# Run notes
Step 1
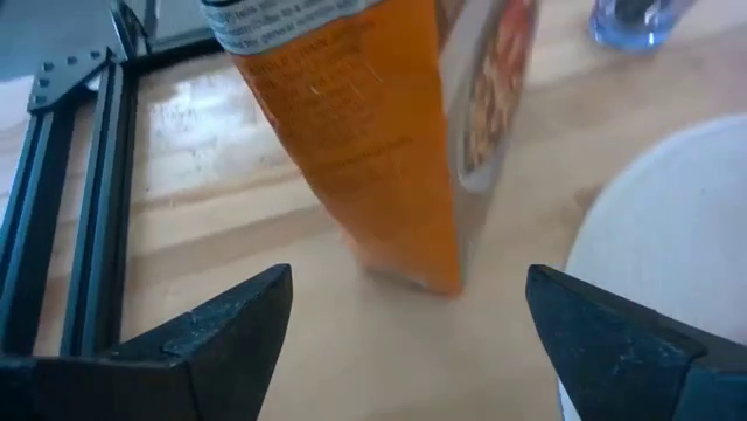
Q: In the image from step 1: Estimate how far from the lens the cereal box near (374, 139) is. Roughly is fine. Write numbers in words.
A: four inches
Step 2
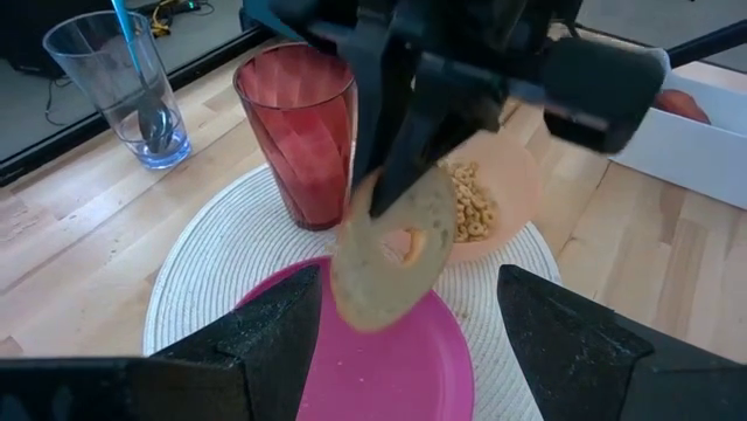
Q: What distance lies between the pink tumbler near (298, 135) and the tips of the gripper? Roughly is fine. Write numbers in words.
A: eight inches
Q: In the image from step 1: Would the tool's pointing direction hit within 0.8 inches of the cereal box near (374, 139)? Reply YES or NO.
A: NO
